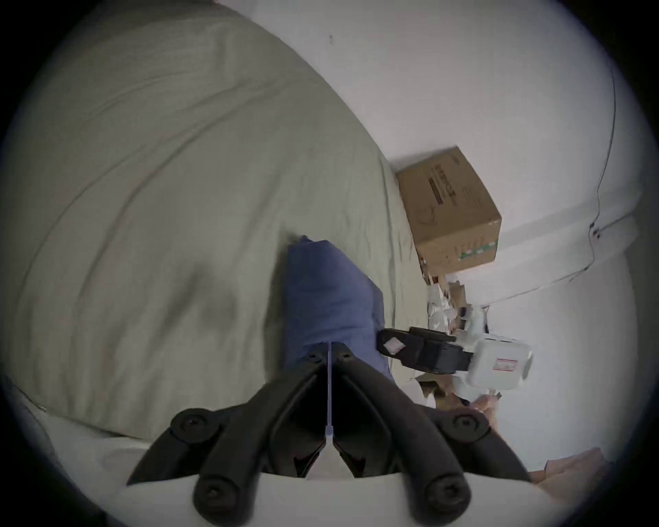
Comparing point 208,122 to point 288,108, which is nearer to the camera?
point 208,122

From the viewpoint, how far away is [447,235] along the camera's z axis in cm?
86.4

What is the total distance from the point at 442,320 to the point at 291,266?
0.930 m

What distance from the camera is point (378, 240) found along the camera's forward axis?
0.476m

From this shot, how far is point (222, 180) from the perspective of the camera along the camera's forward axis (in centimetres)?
16.5

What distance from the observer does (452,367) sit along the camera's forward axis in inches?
7.34

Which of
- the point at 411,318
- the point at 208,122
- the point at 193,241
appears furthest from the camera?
the point at 411,318

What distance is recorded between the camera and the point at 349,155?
1.646ft

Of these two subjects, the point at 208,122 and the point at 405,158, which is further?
the point at 405,158

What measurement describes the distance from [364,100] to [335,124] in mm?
530

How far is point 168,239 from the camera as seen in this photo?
11.4 cm

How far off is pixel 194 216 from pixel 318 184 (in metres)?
0.222

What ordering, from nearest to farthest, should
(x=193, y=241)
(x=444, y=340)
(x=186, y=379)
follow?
(x=186, y=379)
(x=193, y=241)
(x=444, y=340)

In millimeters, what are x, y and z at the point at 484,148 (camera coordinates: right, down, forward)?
(1053, -791, 896)

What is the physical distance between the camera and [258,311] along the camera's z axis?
0.166m

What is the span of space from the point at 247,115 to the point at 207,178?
0.480 feet

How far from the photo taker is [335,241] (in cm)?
30.5

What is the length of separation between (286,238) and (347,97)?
1.004 m

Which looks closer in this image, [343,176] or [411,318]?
[343,176]

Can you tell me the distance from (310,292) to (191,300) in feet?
0.357

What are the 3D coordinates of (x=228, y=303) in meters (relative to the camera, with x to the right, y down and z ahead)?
(-0.083, 0.032, 0.144)

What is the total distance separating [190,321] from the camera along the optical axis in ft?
0.375

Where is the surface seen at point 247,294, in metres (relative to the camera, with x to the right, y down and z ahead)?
(-0.073, 0.026, 0.162)
